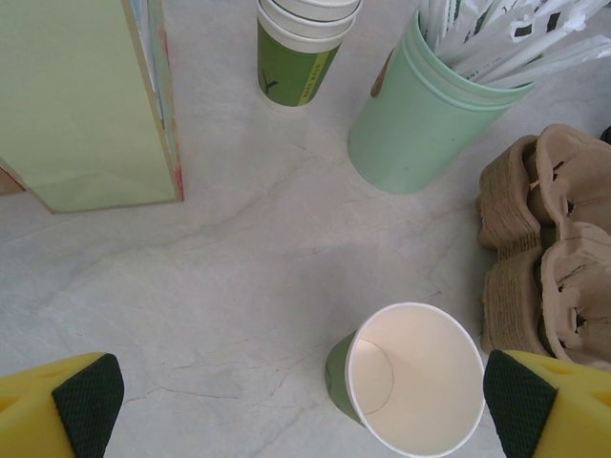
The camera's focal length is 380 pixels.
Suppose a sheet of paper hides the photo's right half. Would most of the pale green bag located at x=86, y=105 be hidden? No
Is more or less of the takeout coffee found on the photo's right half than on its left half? More
